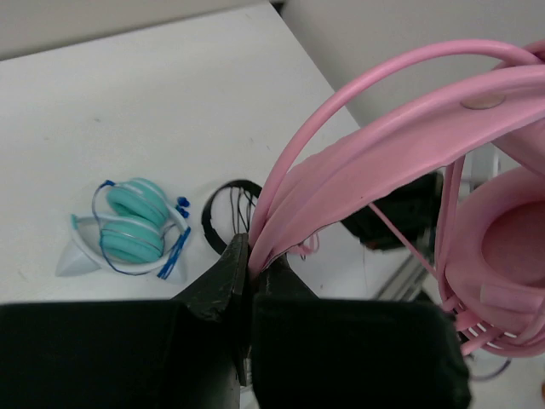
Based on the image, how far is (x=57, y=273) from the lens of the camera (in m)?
0.47

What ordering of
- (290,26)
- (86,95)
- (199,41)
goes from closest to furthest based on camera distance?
(86,95), (199,41), (290,26)

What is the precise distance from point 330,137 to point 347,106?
0.511ft

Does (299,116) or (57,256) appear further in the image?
(299,116)

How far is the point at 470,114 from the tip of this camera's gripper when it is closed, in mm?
94

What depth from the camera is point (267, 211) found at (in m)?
0.11

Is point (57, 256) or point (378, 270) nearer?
point (57, 256)

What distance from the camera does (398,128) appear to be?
0.306ft

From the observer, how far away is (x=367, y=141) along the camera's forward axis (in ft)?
0.29

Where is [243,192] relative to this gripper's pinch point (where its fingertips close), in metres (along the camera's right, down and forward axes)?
(-0.048, -0.046, 0.486)

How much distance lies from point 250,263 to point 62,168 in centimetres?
52.5

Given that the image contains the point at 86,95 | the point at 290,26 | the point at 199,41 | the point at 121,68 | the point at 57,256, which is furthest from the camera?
the point at 290,26

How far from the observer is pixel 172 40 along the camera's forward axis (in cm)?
68.6

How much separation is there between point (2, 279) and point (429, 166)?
0.54 m

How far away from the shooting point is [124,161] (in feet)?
1.84

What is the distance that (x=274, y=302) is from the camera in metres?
0.04

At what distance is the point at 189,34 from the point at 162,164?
1.041 feet

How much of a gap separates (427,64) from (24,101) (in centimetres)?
75.2

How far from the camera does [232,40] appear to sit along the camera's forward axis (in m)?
0.76

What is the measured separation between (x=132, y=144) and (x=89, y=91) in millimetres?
119

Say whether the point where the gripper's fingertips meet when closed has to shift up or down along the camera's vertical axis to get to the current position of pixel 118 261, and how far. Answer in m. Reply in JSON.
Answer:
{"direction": "down", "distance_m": 0.057}

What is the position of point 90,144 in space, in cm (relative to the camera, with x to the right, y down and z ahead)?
(-29.9, -10.4, 54.7)

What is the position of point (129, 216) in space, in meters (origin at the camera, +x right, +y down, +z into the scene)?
(-0.206, 0.013, 0.479)

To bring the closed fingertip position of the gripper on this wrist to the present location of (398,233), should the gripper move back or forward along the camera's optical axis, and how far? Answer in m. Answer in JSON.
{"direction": "forward", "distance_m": 0.183}

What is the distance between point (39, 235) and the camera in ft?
1.55

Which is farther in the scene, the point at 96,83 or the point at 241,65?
the point at 241,65

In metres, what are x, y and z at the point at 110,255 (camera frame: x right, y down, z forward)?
(-0.221, 0.065, 0.453)
